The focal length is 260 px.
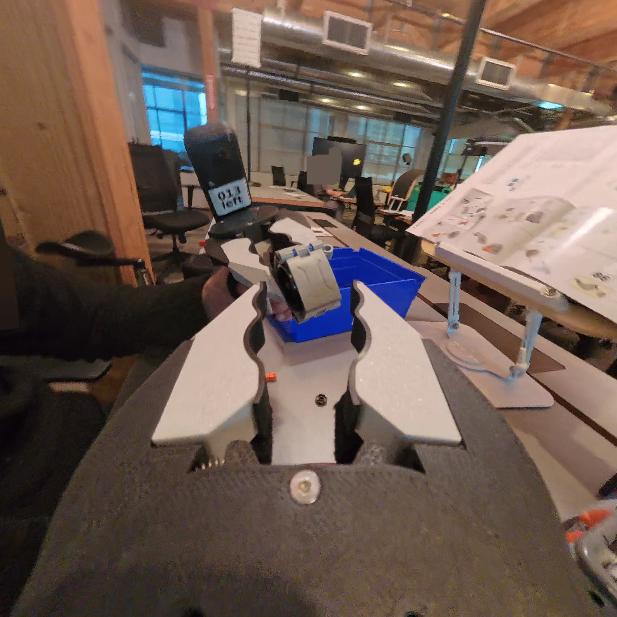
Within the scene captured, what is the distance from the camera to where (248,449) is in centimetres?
5.9

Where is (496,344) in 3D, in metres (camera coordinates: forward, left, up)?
(0.516, -0.375, -0.071)

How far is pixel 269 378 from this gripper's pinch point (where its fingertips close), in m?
0.246

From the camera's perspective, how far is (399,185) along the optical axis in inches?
121.80

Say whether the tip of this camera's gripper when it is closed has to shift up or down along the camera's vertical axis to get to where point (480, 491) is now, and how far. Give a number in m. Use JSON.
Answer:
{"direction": "down", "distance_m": 0.052}

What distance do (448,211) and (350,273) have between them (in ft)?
0.853

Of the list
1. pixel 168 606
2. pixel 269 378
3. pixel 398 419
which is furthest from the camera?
pixel 269 378

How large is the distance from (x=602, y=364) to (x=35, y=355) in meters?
2.740

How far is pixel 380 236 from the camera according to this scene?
9.179ft

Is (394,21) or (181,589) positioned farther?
(394,21)

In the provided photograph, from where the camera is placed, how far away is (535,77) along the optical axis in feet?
15.545

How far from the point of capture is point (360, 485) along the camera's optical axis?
1.96 inches

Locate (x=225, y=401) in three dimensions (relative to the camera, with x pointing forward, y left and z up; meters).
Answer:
(0.070, 0.022, -0.025)

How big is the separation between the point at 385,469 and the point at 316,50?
5.329m

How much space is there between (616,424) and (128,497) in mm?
576

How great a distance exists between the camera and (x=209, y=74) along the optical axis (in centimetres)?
396.7

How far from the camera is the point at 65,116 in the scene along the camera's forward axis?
1.524ft

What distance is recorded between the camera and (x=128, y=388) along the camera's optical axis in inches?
11.65

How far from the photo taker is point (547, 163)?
1.391 ft

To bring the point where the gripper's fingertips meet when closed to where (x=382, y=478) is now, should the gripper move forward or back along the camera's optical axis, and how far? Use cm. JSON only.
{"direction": "back", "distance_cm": 10.2}

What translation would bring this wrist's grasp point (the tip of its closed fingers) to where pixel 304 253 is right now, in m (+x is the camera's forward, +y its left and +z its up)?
(0.004, 0.003, 0.019)

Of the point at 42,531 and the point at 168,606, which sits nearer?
the point at 168,606

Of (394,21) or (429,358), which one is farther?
(394,21)

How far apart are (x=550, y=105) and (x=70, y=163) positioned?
7566 millimetres

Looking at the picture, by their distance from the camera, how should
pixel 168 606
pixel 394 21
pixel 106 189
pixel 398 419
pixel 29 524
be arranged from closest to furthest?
pixel 168 606 → pixel 398 419 → pixel 29 524 → pixel 106 189 → pixel 394 21

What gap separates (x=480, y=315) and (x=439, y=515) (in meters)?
0.700

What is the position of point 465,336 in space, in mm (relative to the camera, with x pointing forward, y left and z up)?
(520, -315, -57)
